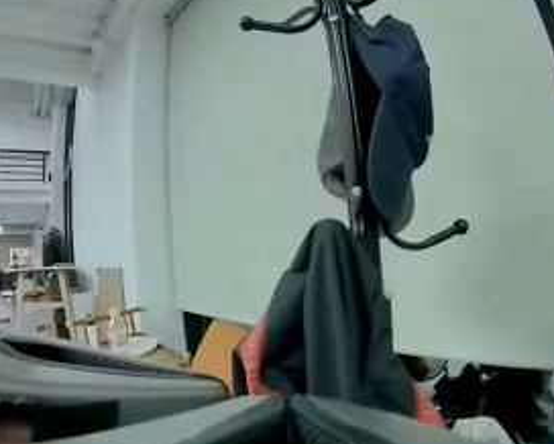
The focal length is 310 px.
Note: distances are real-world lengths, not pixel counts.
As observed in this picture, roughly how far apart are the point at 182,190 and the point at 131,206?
0.977ft

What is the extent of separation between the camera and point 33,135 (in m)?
3.868

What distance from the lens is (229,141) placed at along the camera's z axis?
49.01 inches

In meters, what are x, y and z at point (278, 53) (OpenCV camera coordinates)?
(0.001, -0.607, 1.040)

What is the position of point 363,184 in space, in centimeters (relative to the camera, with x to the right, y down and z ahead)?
(10.1, -4.5, 34.9)

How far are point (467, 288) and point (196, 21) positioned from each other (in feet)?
5.831

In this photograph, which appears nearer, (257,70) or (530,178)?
(530,178)

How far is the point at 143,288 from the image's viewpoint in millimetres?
1539

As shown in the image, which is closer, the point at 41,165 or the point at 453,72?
the point at 453,72

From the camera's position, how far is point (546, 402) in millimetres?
669

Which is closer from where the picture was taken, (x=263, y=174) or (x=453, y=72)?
(x=453, y=72)

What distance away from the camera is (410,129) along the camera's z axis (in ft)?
0.996

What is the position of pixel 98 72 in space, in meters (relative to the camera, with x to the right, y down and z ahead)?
(-1.551, -1.317, 2.357)

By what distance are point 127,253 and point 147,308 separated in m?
0.332

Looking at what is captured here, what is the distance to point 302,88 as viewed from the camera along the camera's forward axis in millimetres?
952

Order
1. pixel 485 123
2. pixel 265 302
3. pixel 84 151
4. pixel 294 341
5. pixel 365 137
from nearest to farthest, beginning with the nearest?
pixel 294 341 → pixel 365 137 → pixel 485 123 → pixel 265 302 → pixel 84 151

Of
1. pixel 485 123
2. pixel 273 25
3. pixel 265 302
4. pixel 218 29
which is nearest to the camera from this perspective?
pixel 273 25

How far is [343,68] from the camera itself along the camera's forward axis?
0.367 metres

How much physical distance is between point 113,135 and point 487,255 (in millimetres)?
2129

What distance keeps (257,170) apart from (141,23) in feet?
4.786

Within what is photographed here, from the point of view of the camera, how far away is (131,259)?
5.121 feet

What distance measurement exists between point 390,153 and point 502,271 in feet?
1.482

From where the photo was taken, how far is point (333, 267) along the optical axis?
22.8 centimetres
